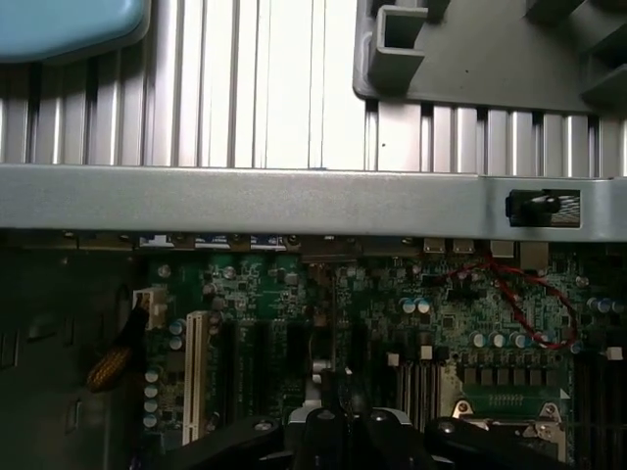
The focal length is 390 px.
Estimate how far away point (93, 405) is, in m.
0.202
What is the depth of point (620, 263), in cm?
24.9
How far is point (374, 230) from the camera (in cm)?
9.8
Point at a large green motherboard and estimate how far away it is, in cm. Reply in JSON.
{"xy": [434, 342], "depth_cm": 24.7}
